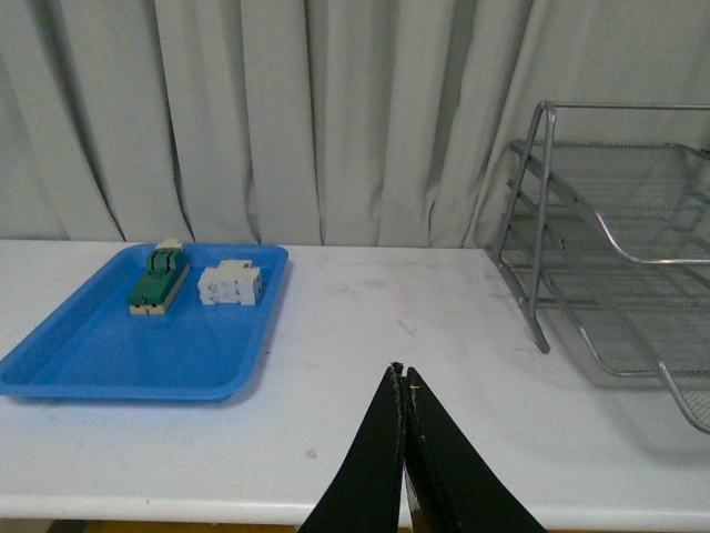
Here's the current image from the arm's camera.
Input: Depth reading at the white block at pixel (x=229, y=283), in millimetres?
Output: about 578 mm
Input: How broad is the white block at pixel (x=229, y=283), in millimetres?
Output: about 81 mm
